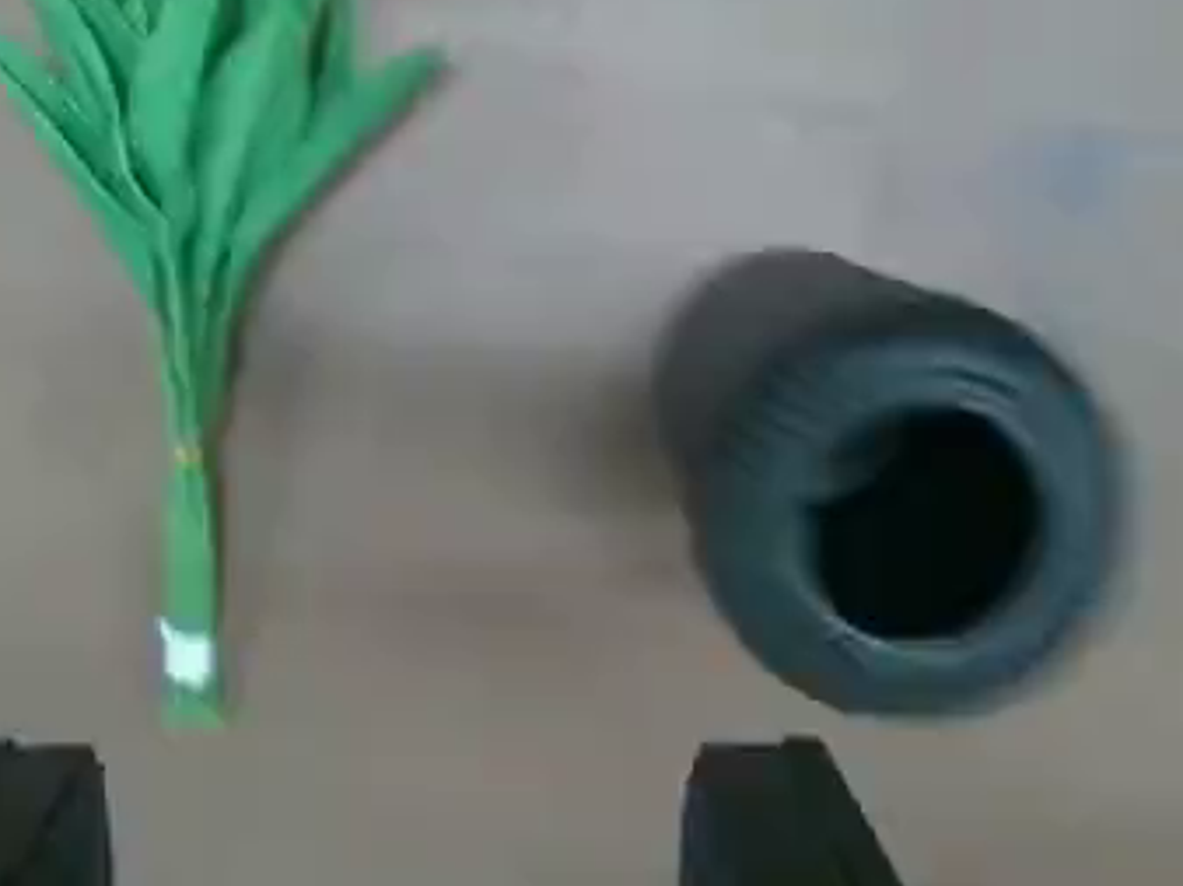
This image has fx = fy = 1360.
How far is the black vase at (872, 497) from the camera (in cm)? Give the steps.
True size: about 9.1 cm
Edge pixels: (804, 692), (943, 295)
Size in pixels = sqrt((943 - 804)^2 + (692 - 295)^2) = 421 px
Distance = focal length * true size / size in pixels = 1360 * 9.1 / 421 = 29.4 cm
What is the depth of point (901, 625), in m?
0.296
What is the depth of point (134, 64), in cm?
41.8
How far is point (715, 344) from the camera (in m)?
0.368
